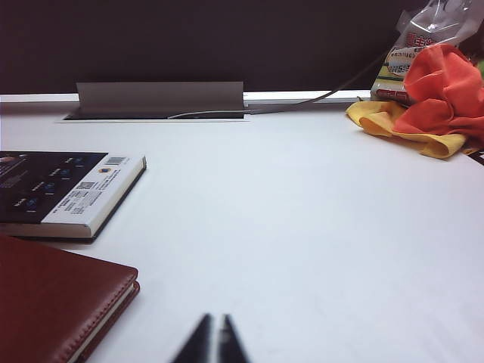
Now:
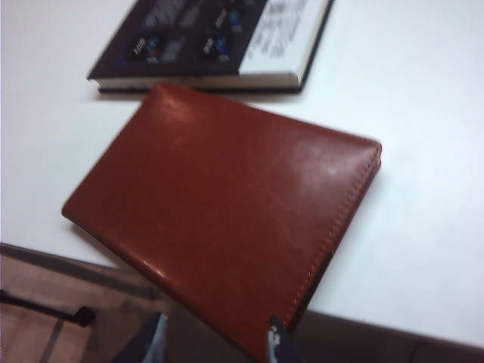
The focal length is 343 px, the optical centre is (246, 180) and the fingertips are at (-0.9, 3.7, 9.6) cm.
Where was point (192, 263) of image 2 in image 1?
out of view
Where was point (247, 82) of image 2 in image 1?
[47, 228]
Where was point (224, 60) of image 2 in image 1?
[31, 213]
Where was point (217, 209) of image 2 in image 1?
out of view
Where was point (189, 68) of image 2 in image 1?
out of view
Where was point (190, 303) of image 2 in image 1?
out of view
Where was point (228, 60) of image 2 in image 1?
[35, 213]
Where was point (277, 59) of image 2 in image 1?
[76, 215]
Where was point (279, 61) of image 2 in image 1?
[77, 217]
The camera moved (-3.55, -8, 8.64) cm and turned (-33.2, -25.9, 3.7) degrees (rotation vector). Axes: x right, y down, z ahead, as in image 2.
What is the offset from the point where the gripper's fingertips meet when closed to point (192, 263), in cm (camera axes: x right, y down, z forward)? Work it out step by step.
In image 1: out of view, so can't triangulate
Depth by eye ≈ 22.0 cm
Right of the camera = (x − centre x) × depth ÷ focal length = (192 − 246) × 22.0 ÷ 343 = -3.5 cm
Down from the camera = (y − centre y) × depth ÷ focal length = (263 − 180) × 22.0 ÷ 343 = 5.3 cm
Offset = (right, down, depth) − fingertips = (-3.5, 5.3, 22.0) − (-0.9, 3.7, 9.6) = (-2.6, 1.6, 12.4) cm
Between the fingers? no
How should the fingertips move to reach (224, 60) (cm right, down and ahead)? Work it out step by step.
In image 1: (31, 213)
Lens distortion: small
Corrected for the turn = (31, 213) rotated by (33.2, 25.9, -3.7) degrees = (197, 17)
Disparity in y = 17 − 60 = -43 px
Pixels from centre = 17 − 180 = -163 px
Depth = (focal length × move down − pixels from centre × move ahead) ÷ disparity = (343 × (-8) − (-163) × 8.64) ÷ (-43) = (-2744 − (-1408.32)) ÷ (-43) = -1335.68 ÷ (-43) = 31.1 cm
Right of the camera = (x − centre x) × depth ÷ focal length = (224 − 246) × 31.1 ÷ 343 = -2.0 cm
Down from the camera = (y − centre y) × depth ÷ focal length = (60 − 180) × 31.1 ÷ 343 = -10.9 cm
Offset = (right, down, depth) − fingertips = (-2.0, -10.9, 31.1) − (-0.9, 3.7, 9.6) = (-1.1, -14.6, 21.5) cm
Between the fingers? no
